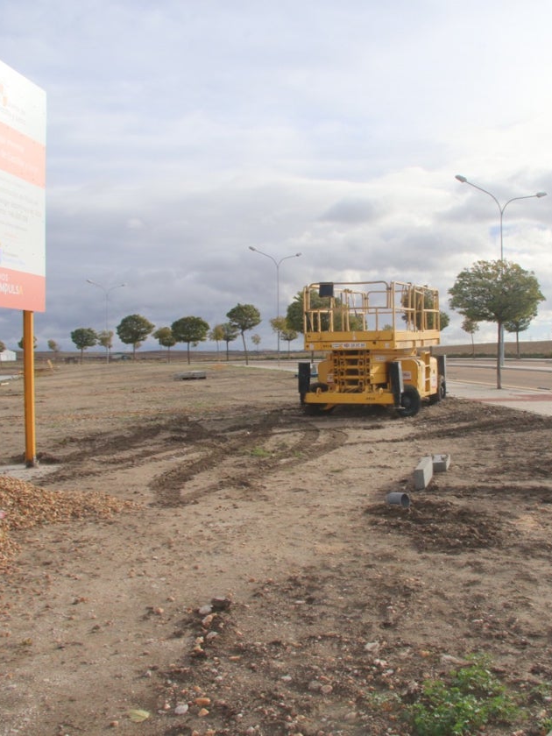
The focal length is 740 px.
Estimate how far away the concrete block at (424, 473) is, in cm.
801.6
